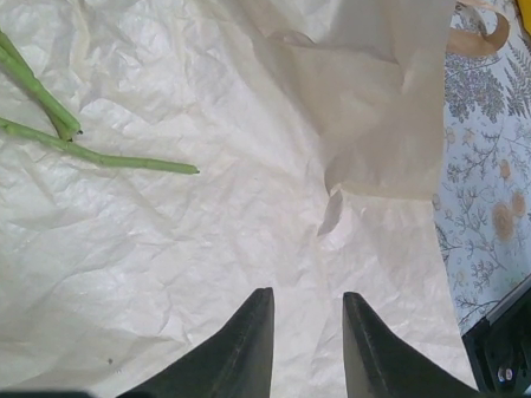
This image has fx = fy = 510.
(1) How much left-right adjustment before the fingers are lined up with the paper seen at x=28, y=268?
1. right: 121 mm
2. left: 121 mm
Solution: 2
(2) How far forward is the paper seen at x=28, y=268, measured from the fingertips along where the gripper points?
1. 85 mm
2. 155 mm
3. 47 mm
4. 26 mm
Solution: 3
